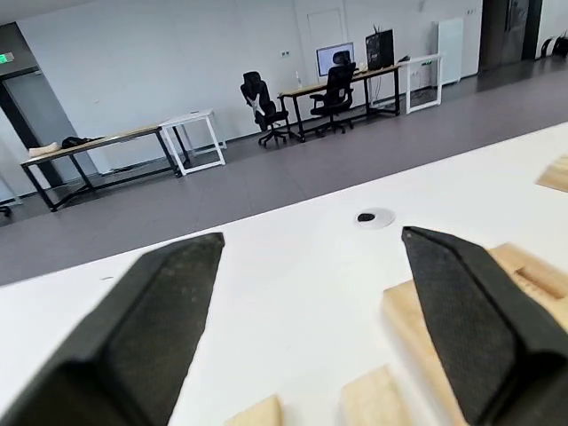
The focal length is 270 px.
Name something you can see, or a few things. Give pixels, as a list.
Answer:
- green sign (3,59)
- lit monitor (325,63)

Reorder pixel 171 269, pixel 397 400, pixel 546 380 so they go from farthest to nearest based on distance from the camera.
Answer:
pixel 397 400 → pixel 171 269 → pixel 546 380

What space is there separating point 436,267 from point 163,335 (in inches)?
2.86

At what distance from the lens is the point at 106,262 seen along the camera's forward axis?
460mm

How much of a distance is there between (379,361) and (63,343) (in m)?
0.23

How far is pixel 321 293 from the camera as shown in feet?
1.00

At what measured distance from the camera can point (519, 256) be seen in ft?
0.87

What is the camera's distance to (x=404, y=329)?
224 mm

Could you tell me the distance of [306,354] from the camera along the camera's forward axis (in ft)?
0.79

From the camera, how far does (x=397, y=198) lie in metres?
0.47

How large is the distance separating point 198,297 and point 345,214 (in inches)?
15.46

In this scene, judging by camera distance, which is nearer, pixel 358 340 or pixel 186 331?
pixel 186 331

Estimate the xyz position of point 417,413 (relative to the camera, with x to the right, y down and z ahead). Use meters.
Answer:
(0.083, 0.130, 0.187)

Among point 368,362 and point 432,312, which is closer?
point 432,312

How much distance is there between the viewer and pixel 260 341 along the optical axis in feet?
0.86

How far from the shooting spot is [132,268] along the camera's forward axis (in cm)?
6.5

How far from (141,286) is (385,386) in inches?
7.87

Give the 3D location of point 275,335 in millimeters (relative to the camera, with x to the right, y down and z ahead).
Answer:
(-22, 107, 266)
